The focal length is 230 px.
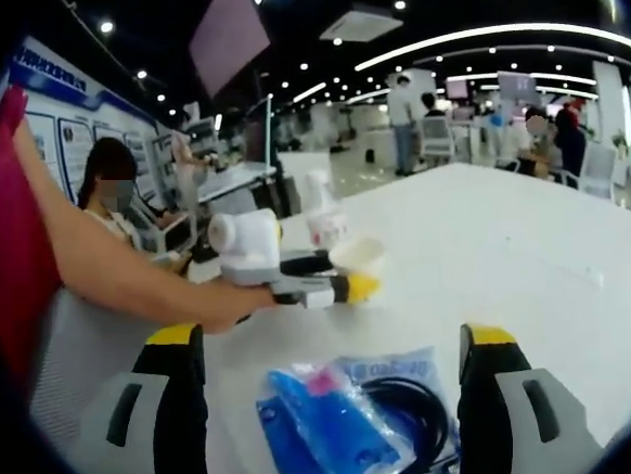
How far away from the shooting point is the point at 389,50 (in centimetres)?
334.4

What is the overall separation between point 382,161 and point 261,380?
193.95 inches

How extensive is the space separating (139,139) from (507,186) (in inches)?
191.88

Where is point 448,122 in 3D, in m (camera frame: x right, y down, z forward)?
(1.572, -1.368, 2.164)

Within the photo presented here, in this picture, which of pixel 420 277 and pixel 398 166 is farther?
pixel 398 166

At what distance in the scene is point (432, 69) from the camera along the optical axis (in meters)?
3.681

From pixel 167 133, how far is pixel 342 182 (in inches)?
150.19

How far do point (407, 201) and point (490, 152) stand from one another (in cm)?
359.4

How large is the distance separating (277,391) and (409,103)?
3703mm

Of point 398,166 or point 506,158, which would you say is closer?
point 506,158

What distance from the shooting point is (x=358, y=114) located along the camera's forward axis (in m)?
4.806

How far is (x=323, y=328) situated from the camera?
0.291m

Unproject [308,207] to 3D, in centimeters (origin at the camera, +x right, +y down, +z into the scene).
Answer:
(-1.1, -4.4, 34.2)

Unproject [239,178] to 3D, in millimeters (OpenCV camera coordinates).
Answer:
(-261, -196, 735)

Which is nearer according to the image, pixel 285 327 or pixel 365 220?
pixel 285 327

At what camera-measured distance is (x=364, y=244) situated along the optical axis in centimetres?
31.2

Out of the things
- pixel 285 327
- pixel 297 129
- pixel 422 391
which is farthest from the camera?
pixel 297 129

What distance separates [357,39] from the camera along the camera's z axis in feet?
8.396

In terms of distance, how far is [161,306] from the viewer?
188 millimetres

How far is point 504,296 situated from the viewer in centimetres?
23.6

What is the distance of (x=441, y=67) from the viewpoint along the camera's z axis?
353.4 cm

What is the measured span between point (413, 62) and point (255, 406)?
5930 millimetres

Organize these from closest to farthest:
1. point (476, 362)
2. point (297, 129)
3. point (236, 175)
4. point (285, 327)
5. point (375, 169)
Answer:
1. point (476, 362)
2. point (285, 327)
3. point (236, 175)
4. point (375, 169)
5. point (297, 129)
